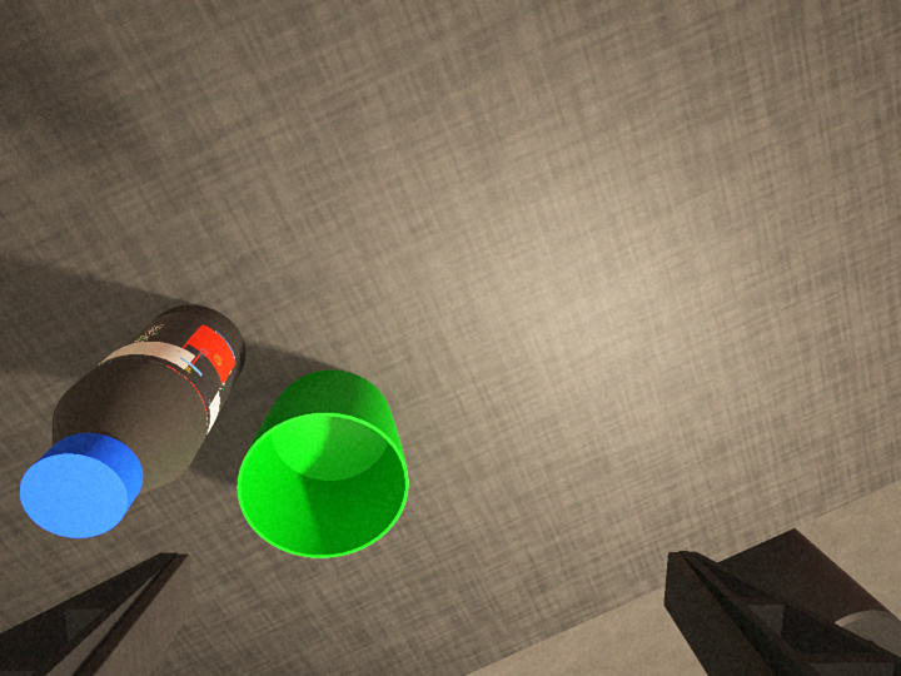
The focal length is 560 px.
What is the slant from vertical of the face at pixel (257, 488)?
4°.
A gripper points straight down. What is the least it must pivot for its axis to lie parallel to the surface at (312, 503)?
5°.
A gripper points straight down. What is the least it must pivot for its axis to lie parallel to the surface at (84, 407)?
25°.
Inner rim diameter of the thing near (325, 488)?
0.075 meters.
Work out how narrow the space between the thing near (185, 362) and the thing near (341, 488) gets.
0.019 meters.
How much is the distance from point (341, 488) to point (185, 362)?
0.127 meters.
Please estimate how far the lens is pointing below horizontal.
70°.
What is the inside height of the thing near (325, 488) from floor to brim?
0.059 meters.
